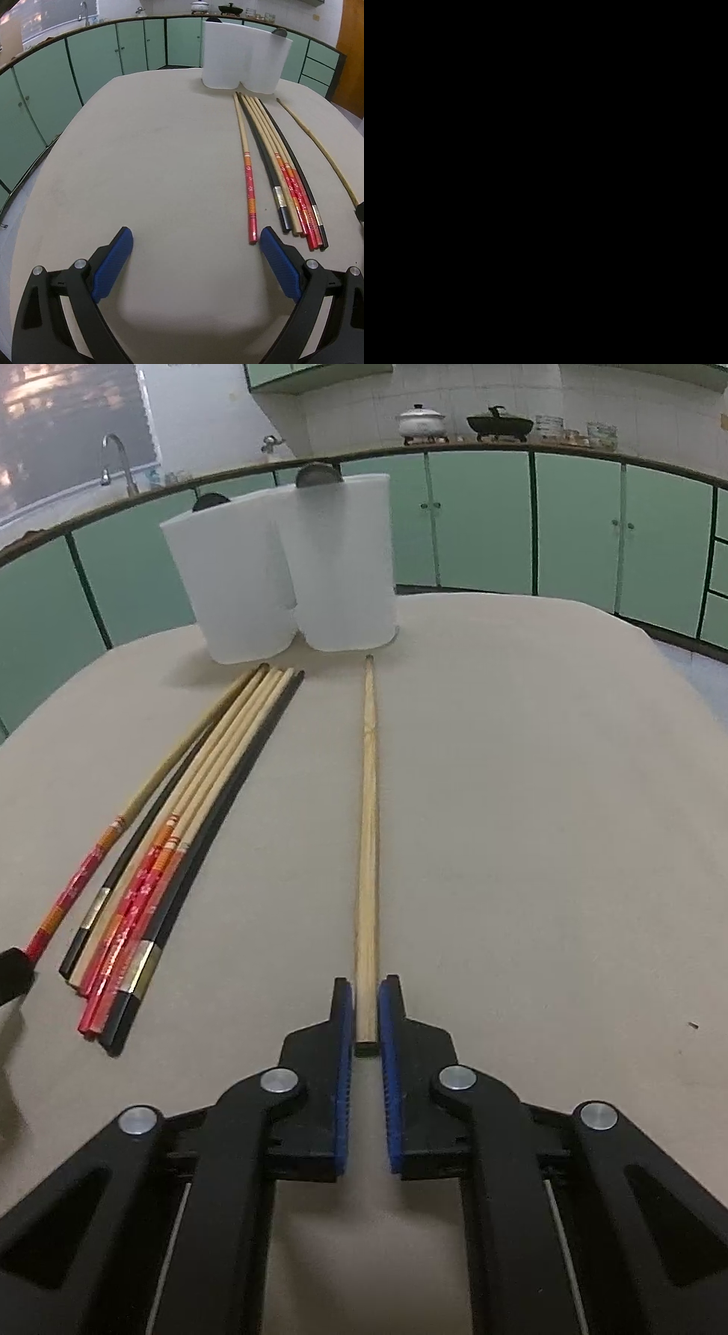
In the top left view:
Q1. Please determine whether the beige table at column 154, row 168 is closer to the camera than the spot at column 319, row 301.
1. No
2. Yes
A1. 1. No

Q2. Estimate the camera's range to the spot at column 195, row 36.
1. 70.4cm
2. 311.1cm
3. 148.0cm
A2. 3. 148.0cm

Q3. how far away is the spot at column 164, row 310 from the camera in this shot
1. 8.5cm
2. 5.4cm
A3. 1. 8.5cm

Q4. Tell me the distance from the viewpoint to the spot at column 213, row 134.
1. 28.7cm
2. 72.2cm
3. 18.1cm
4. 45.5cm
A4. 3. 18.1cm

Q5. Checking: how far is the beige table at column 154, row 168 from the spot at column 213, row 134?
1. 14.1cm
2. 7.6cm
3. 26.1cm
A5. 2. 7.6cm

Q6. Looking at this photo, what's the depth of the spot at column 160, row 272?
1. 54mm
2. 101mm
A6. 2. 101mm

